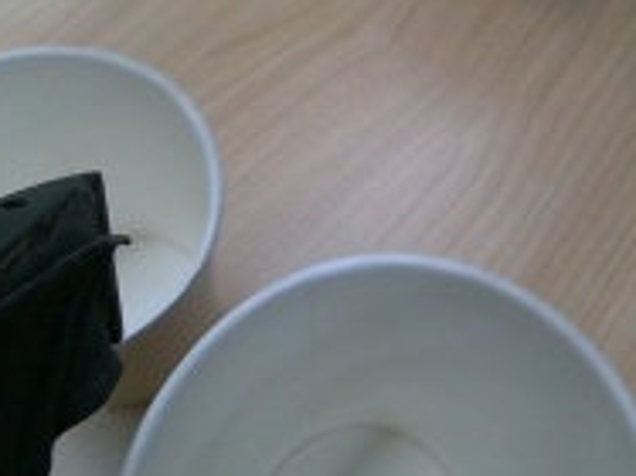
[request] Which of the surface at (86, 83) and the surface at (437, 130) is at the greater distance from the camera?
[reply] The surface at (437, 130).
[request] What distance is there between the surface at (59, 130) and the surface at (409, 49)?
[reply] About 14.4 centimeters.
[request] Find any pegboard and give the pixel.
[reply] This photo doesn't show any pegboard.
[request] Which is farther out, the white cup seen at (22, 164) or the surface at (579, 236)?
[reply] The surface at (579, 236).
